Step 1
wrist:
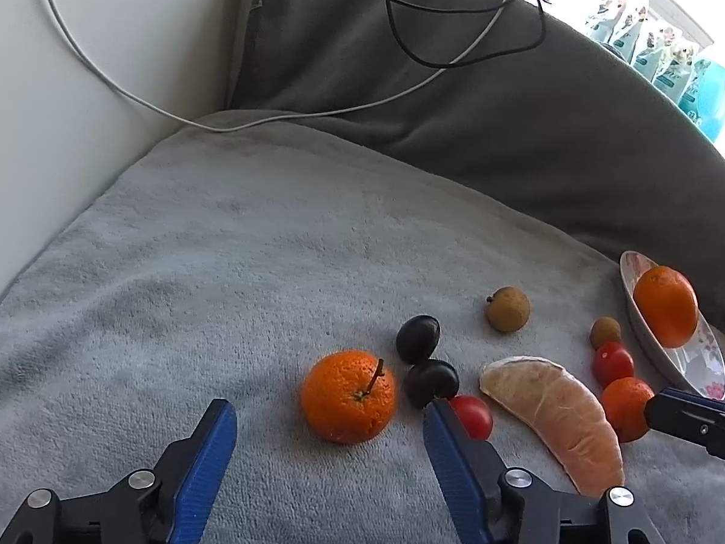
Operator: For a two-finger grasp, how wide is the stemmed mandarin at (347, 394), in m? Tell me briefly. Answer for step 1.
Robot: 0.04 metres wide.
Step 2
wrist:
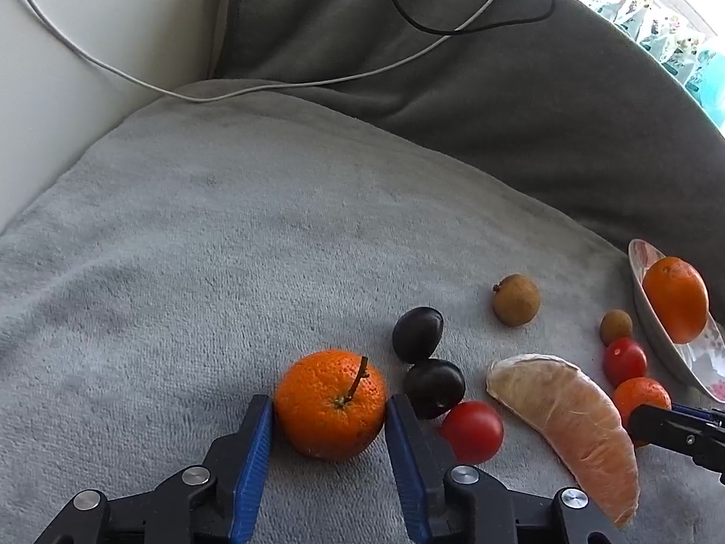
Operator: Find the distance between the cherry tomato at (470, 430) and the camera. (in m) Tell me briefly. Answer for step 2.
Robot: I'd say 0.12 metres.
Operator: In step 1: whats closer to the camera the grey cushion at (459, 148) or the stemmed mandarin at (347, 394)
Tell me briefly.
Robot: Looks like the stemmed mandarin.
